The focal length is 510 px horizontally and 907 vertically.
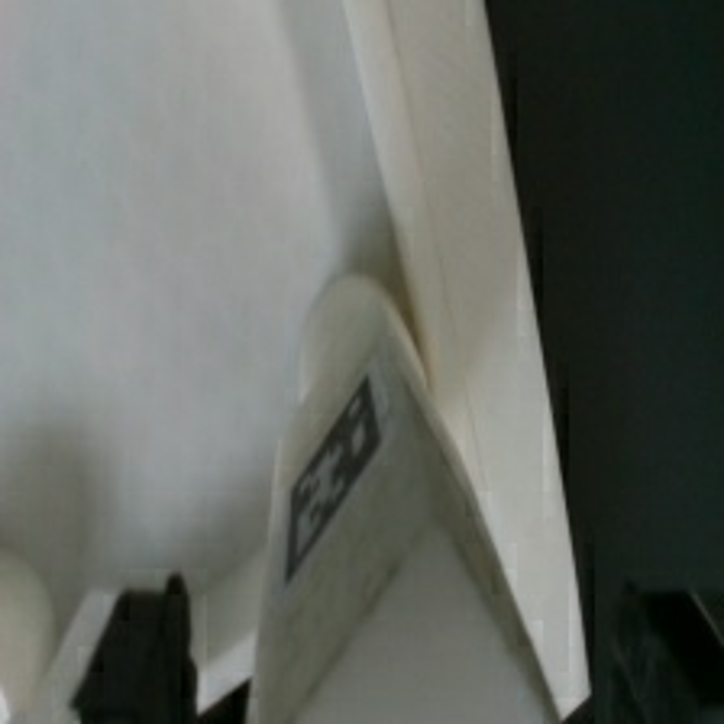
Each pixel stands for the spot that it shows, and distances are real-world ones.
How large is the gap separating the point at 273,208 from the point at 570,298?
93 millimetres

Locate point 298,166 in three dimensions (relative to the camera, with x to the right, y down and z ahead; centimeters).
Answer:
(-1.9, -2.9, 14.0)

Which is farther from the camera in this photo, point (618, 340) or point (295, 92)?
point (618, 340)

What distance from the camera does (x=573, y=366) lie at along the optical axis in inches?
6.51

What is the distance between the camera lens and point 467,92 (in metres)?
0.118

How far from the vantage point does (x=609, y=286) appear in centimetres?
16.3

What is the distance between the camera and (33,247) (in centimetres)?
13.3

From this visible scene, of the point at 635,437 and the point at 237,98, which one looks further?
the point at 635,437

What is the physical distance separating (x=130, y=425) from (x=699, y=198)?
17.7 centimetres

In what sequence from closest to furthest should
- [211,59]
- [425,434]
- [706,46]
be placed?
[425,434], [211,59], [706,46]

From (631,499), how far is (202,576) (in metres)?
0.143

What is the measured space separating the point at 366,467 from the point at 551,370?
104mm

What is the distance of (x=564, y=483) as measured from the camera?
0.563 feet

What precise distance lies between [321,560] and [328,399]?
4.0 cm

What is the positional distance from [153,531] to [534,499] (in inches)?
4.29

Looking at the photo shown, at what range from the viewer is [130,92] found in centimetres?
13.1

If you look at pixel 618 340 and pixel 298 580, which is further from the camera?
pixel 618 340

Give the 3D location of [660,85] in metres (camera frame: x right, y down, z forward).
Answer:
(0.089, -0.046, 0.155)

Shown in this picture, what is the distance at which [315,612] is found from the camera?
2.65 inches

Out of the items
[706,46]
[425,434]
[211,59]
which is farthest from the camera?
[706,46]

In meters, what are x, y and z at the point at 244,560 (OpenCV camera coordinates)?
(-0.037, 0.035, 0.155)

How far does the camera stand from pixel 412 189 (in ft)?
0.397

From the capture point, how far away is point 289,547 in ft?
0.284
